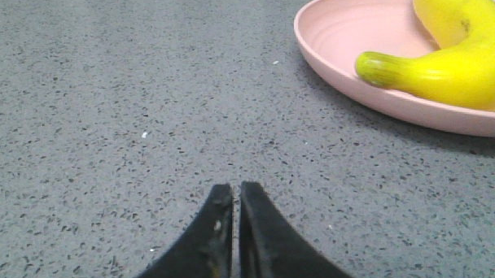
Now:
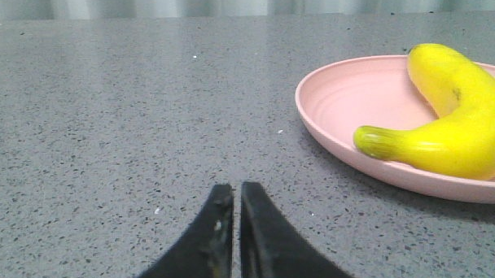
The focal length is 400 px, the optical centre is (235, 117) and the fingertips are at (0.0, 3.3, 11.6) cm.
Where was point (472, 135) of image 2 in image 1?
[482, 64]
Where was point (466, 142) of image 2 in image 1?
[475, 71]
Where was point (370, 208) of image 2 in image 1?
[366, 139]
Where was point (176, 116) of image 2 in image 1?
[165, 43]
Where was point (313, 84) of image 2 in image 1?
[313, 14]
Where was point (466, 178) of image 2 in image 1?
[471, 108]
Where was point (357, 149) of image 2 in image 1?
[358, 76]
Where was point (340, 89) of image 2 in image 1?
[341, 21]
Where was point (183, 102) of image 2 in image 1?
[174, 29]
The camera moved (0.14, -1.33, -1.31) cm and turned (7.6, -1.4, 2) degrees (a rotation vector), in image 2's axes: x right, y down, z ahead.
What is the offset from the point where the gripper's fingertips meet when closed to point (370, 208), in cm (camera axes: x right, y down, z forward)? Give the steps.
In image 1: (366, 139)
Lens distortion: small
Without the rotation = (366, 139) rotated by (-7.6, 1.4, -2) degrees = (381, 188)
Parallax in y = 188 - 208 = -20 px
Pixels from centre = 188 - 117 = 71 px
Depth = (focal length * move down - pixels from centre * move ahead) / parallax = (400 * (-1.33) - 71 * (-1.31)) / (-20) = (-532 - (-93.01)) / (-20) = -438.99 / (-20) = 21.9 cm
Right of the camera = (x - centre x) * depth / focal length = (370 - 235) * 21.9 / 400 = 7.4 cm
Down from the camera = (y - centre y) * depth / focal length = (208 - 117) * 21.9 / 400 = 5.0 cm
Offset = (right, down, depth) - fingertips = (7.4, 5.0, 21.9) - (0.0, 3.3, 11.6) = (7.4, 1.7, 10.3) cm
Between the fingers? no
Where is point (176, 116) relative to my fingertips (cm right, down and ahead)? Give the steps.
In image 1: (165, 43)
Lens distortion: small
Without the rotation = (165, 43) rotated by (-7.6, 1.4, -2) degrees = (174, 99)
Parallax in y = 99 - 116 = -17 px
Pixels from centre = 99 - 117 = -18 px
Depth = (focal length * move down - pixels from centre * move ahead) / parallax = (400 * (-1.33) - (-18) * (-1.31)) / (-17) = (-532 - 23.58) / (-17) = -555.58 / (-17) = 32.7 cm
Right of the camera = (x - centre x) * depth / focal length = (176 - 235) * 32.7 / 400 = -4.8 cm
Down from the camera = (y - centre y) * depth / focal length = (116 - 117) * 32.7 / 400 = -0.1 cm
Offset = (right, down, depth) - fingertips = (-4.8, -0.1, 32.7) - (0.0, 3.3, 11.6) = (-4.8, -3.4, 21.1) cm
Between the fingers? no
